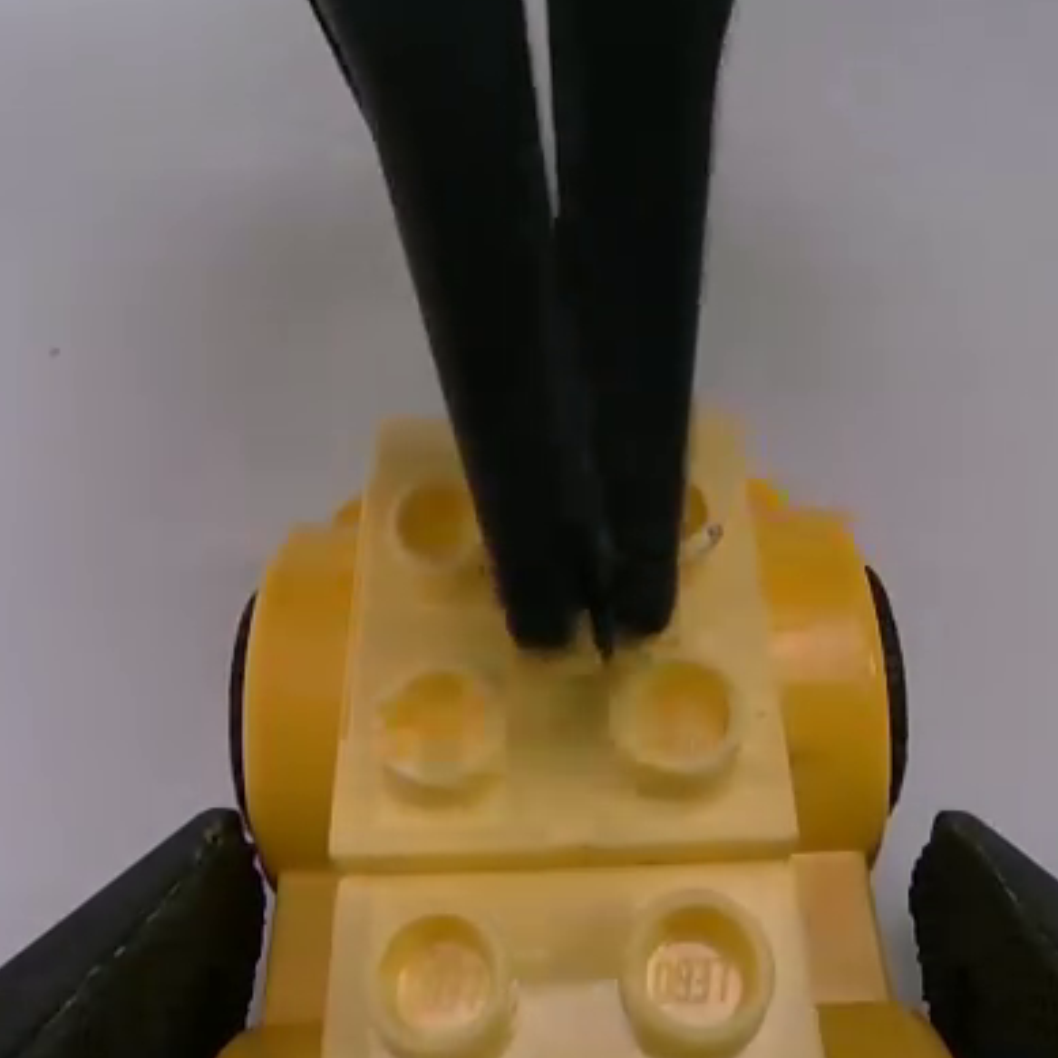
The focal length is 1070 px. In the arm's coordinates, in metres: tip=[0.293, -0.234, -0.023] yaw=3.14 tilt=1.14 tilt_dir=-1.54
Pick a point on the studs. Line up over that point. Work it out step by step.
Studs: pixel (678, 713)
Going straight down, the gripper lands at: (578, 874)
Error right in the picture ~ 0.010 m
Error up in the picture ~ 0.003 m
Picture right, in the arm's axes = (cos(yaw), sin(yaw)) = (cos(3.14), sin(3.14)) = (-1.000, 0.002)
Picture up, in the arm's axes = (-sin(yaw), cos(yaw)) = (-0.002, -1.000)
Move = error right * picture right + error up * picture up = 0.010 * (-1.000, 0.002) + 0.003 * (-0.002, -1.000) = (-0.010, -0.003) m
Goal = tip + move = (0.293, -0.234) + (-0.010, -0.003) = (0.283, -0.237) m
Distance to move = sqrt((-0.010)**2 + (-0.003)**2) = 0.010 m
Lined up before the move (within 0.02 m)? 0.010 < 0.02, so yes
